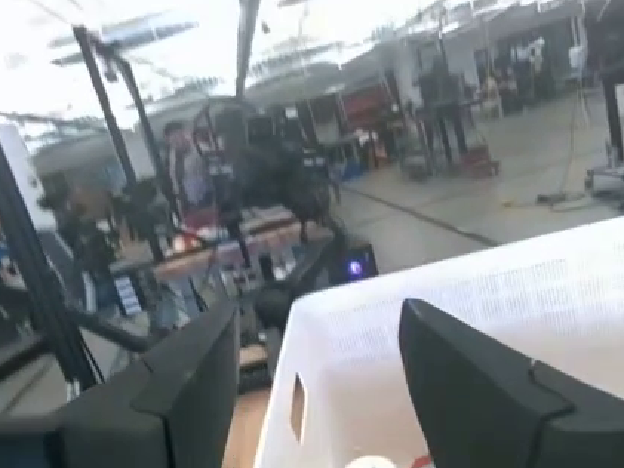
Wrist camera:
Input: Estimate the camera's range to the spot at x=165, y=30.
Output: 4.56 meters
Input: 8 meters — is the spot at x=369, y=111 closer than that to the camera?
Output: yes
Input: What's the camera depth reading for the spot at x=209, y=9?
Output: 4.56 meters
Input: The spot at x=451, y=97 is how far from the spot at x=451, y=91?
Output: 0.06 meters
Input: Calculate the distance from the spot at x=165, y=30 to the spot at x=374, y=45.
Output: 2.06 meters
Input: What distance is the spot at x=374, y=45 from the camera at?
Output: 4.81 meters
